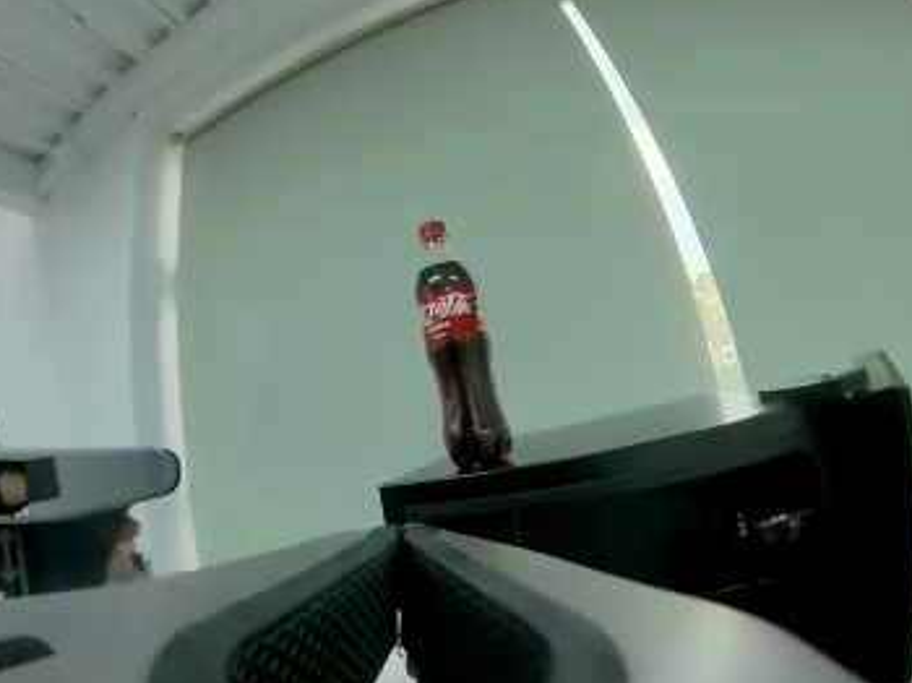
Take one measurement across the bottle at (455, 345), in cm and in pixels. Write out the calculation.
True size ≈ 5.9 cm
Opposite edges: (425, 352), (489, 339)
Size in pixels = √((489 − 425)² + (352 − 339)²) = 65 px
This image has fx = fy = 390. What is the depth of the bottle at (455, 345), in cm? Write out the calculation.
Depth = focal length × true size / size in pixels = 390 × 5.9 / 65 = 35.4 cm
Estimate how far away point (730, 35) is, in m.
0.902
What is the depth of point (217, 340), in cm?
136.0
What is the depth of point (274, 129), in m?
1.455
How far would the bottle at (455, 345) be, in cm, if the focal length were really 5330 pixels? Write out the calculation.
Depth = focal length × true size / size in pixels = 5330 × 5.9 / 65 = 483.8 cm
